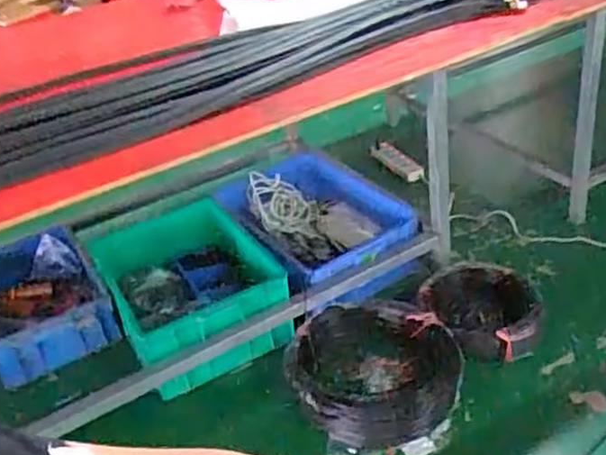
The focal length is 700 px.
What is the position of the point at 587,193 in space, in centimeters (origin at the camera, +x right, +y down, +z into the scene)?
(88.5, -10.6, 213.7)

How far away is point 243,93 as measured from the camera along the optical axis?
150.5 cm

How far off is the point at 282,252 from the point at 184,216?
1.086 feet

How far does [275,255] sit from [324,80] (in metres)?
0.717

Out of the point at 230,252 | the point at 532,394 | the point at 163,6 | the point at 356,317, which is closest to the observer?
the point at 532,394

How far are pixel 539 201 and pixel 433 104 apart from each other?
0.681 meters

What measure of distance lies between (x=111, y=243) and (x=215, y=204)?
33.8 centimetres

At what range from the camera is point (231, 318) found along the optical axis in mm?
1793

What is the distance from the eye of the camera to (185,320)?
1.770m

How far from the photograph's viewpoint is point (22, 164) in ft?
4.269

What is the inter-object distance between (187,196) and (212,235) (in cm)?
29.7

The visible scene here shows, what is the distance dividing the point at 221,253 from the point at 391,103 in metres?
1.184

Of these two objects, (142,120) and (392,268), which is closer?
(142,120)

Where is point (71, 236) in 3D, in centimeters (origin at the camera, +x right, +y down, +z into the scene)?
(-68.6, 2.7, 211.2)

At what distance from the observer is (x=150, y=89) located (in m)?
1.538

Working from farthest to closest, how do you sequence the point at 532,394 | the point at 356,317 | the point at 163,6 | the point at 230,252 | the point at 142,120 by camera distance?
the point at 163,6 → the point at 230,252 → the point at 356,317 → the point at 532,394 → the point at 142,120

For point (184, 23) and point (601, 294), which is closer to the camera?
point (601, 294)

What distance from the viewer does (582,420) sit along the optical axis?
62.14 inches

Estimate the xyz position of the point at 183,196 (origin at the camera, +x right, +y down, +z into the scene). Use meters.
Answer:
(-0.403, -0.103, 2.378)

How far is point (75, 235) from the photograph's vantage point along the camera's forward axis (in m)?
2.130

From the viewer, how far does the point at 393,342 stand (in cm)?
179.4

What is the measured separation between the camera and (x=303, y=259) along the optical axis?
2110 mm

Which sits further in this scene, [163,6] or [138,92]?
[163,6]
